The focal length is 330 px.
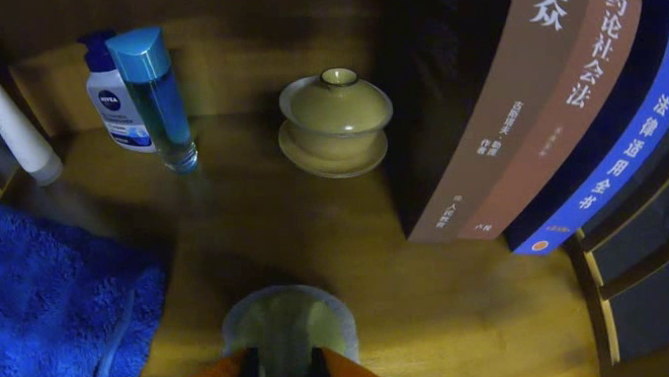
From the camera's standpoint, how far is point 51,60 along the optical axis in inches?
7.70

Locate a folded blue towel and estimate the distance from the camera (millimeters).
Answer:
(36, 315), 102 millimeters

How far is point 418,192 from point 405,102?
8.0cm

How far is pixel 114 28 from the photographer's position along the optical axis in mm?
196

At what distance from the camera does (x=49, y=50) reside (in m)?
0.186

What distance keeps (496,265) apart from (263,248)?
0.556 feet

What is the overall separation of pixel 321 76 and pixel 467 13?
4.69 inches

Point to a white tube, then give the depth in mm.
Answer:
[16, 125], 173 mm

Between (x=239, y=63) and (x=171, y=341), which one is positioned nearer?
(x=171, y=341)

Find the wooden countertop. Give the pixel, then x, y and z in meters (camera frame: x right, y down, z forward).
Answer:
[441,315], at (0.072, 0.091, 0.191)

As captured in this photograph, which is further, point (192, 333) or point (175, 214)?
point (175, 214)

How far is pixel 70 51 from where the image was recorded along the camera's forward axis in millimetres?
197

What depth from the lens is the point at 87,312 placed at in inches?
4.50

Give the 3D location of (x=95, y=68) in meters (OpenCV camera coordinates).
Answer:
(-0.165, -0.106, 0.178)

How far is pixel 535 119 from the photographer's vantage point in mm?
136

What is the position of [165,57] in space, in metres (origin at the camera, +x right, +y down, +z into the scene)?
(-0.099, -0.096, 0.170)

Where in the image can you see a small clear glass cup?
[289, 320]

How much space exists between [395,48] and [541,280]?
9.29 inches

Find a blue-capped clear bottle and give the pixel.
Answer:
[158,97]

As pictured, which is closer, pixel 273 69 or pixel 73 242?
pixel 73 242

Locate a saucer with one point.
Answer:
[334, 167]

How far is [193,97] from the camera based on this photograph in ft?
0.910

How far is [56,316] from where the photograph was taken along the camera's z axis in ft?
0.347
